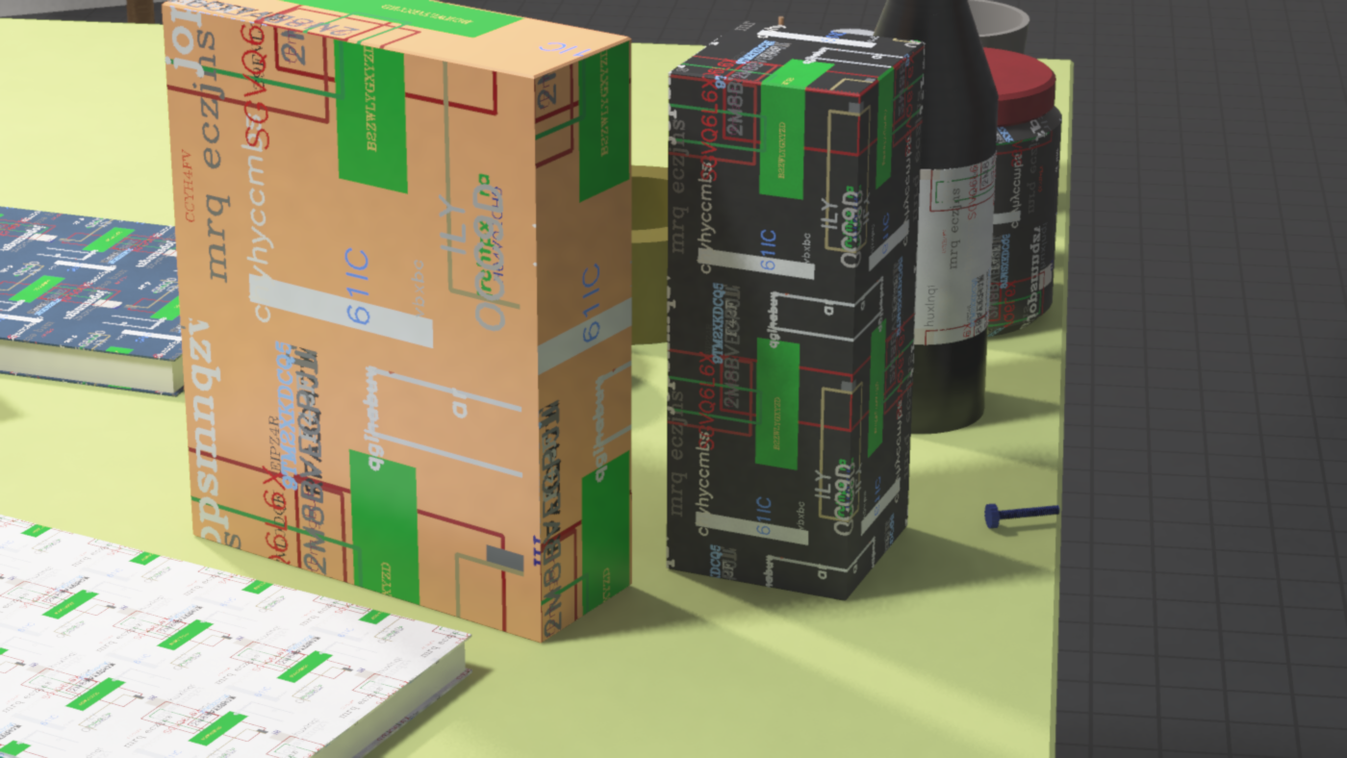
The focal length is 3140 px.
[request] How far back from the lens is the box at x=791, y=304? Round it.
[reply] 1.1 m
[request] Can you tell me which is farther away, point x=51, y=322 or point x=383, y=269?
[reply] Point x=51, y=322
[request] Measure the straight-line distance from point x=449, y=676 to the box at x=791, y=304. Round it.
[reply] 0.2 m
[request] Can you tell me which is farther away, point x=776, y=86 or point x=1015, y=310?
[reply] Point x=1015, y=310
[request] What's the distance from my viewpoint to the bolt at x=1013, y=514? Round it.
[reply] 1.2 m
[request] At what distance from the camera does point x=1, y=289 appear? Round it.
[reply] 1.4 m
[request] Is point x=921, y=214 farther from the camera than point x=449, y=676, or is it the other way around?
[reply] Point x=921, y=214
